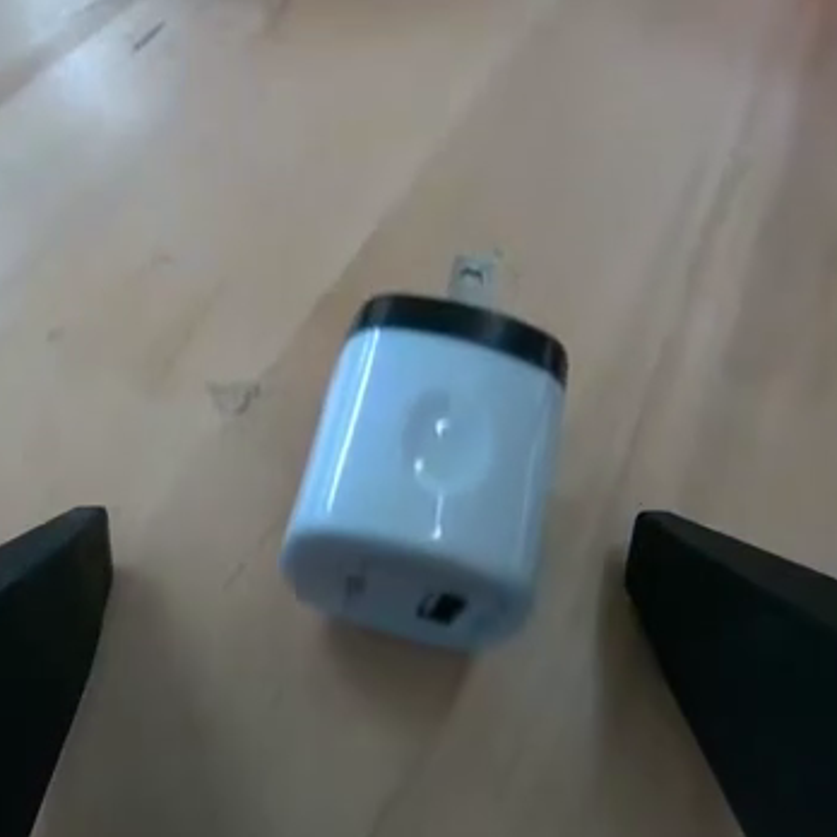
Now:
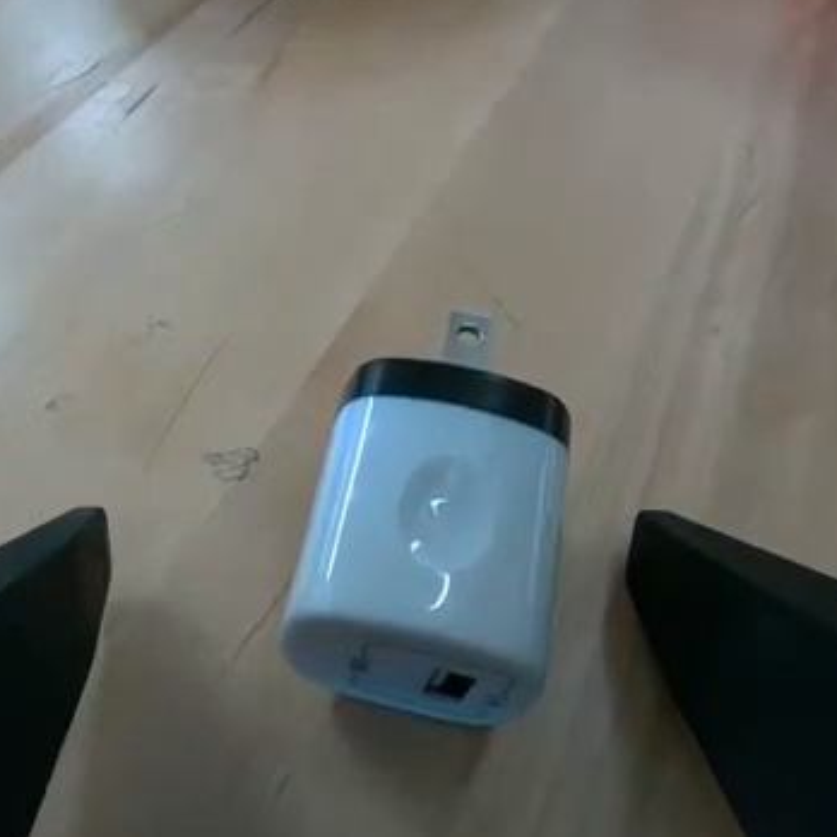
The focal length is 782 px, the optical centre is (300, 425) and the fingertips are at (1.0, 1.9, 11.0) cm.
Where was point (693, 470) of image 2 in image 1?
[675, 436]
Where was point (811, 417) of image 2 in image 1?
[787, 380]
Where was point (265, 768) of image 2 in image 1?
[256, 694]
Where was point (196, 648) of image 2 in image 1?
[192, 570]
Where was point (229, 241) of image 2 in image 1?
[234, 182]
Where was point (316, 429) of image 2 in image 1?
[318, 365]
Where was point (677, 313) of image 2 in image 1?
[668, 278]
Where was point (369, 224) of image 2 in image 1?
[372, 172]
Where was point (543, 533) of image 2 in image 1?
[537, 462]
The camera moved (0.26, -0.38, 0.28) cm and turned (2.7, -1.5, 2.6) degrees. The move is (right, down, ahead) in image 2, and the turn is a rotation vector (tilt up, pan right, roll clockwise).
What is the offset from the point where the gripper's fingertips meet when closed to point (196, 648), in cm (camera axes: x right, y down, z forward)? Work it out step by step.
In image 1: (192, 570)
Lens distortion: small
Corrected for the turn = (192, 570) rotated by (-2.7, 1.5, -2.6) degrees = (219, 612)
Disparity in y = 612 - 648 = -36 px
Pixels from centre = 612 - 425 = 187 px
Depth = (focal length * move down - pixels from centre * move ahead) / disparity = (782 * (-0.38) - 187 * 0.28) / (-36) = (-297.16 - 52.36) / (-36) = -349.52 / (-36) = 9.7 cm
Right of the camera = (x - centre x) * depth / focal length = (196 - 300) * 9.7 / 782 = -1.3 cm
Down from the camera = (y - centre y) * depth / focal length = (648 - 425) * 9.7 / 782 = 2.8 cm
From the fingertips = (right, down, depth) - fingertips = (-1.3, 2.8, 9.7) - (1.0, 1.9, 11.0) = (-2.3, 0.9, -1.3) cm
Between the fingers? maybe
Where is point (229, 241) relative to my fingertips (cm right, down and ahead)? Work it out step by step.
In image 1: (234, 182)
Lens distortion: small
Corrected for the turn = (234, 182) rotated by (-2.7, 1.5, -2.6) degrees = (245, 225)
Disparity in x = 245 - 229 = 16 px
Pixels from centre = 245 - 300 = -55 px
Depth = (focal length * move right - pixels from centre * move ahead) / disparity = (782 * 0.26 - (-55) * 0.28) / 16 = (203.32 - (-15.4)) / 16 = 218.72 / 16 = 13.7 cm
Right of the camera = (x - centre x) * depth / focal length = (229 - 300) * 13.7 / 782 = -1.2 cm
Down from the camera = (y - centre y) * depth / focal length = (241 - 425) * 13.7 / 782 = -3.2 cm
From the fingertips = (right, down, depth) - fingertips = (-1.2, -3.2, 13.7) - (1.0, 1.9, 11.0) = (-2.2, -5.1, 2.7) cm
Between the fingers? no
